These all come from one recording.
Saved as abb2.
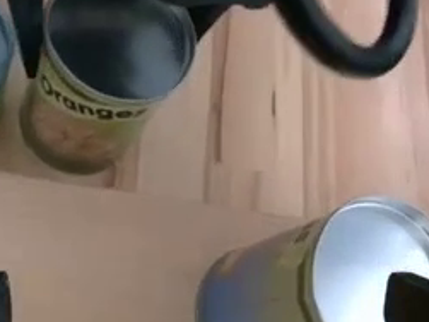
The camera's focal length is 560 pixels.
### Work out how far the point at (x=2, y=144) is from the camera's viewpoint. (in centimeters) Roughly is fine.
30 cm

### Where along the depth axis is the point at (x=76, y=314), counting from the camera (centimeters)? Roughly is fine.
24 cm

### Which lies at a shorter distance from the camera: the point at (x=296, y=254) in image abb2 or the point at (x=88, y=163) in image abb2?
the point at (x=296, y=254) in image abb2

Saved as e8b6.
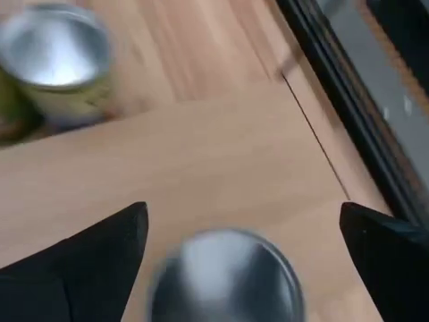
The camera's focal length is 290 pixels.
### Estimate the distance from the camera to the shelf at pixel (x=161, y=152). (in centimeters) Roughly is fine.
24 cm

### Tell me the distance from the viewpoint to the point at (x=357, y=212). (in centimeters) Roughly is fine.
10 cm

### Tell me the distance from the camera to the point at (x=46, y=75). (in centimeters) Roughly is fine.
18 cm

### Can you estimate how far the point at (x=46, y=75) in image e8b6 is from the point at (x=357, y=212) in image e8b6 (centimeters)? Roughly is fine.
19 cm

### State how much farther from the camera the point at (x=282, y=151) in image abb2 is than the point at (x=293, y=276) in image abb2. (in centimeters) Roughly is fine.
17 cm

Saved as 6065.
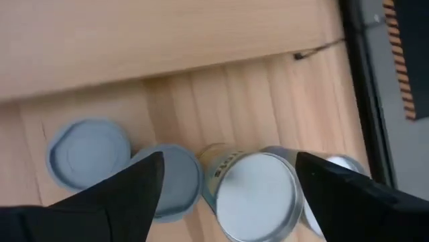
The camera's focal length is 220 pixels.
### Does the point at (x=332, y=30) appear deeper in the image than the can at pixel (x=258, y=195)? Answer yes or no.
yes

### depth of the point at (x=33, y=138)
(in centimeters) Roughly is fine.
20 cm

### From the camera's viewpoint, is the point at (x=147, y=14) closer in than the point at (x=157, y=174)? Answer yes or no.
no

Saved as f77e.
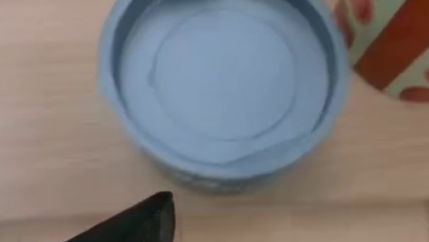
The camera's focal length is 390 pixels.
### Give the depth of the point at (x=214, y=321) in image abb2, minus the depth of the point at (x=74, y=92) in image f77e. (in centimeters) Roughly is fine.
12 cm

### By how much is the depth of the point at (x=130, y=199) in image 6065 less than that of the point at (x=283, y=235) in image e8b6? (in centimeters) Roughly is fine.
17 cm

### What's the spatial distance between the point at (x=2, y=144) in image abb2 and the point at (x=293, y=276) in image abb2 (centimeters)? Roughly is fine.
18 cm

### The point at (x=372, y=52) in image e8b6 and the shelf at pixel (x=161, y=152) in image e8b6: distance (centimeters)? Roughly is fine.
179 cm

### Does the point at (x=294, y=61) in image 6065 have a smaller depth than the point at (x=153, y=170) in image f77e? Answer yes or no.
no

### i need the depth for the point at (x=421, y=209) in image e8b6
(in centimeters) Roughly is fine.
31 cm

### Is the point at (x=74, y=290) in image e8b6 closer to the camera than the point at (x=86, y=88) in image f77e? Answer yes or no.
yes

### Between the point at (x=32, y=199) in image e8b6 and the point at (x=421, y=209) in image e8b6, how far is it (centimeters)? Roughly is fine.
37 cm

